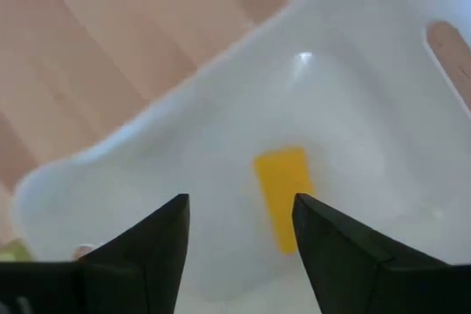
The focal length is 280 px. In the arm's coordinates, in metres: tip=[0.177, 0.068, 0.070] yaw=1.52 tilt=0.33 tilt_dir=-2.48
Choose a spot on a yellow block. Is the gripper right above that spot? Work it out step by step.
Yellow block: at (283, 196)
Going straight down, the gripper lands at: (257, 173)
Offset right in the image ≈ 0.017 m
Offset up in the image ≈ -0.015 m
Image right, in the arm's axes = (cos(yaw), sin(yaw)) = (cos(1.52), sin(1.52)) = (0.051, 0.999)
Image up, in the arm's axes = (-sin(yaw), cos(yaw)) = (-0.999, 0.051)
Move = offset right · image right + offset up · image up = 0.017 · (0.051, 0.999) + (-0.015) · (-0.999, 0.051) = (0.016, 0.016) m
New position = tip + move = (0.177, 0.068) + (0.016, 0.016) = (0.193, 0.084) m
Distance to move = √(0.016² + 0.016²) = 0.023 m
Lined up (within 0.02 m)? 0.023 ≥ 0.02, so no
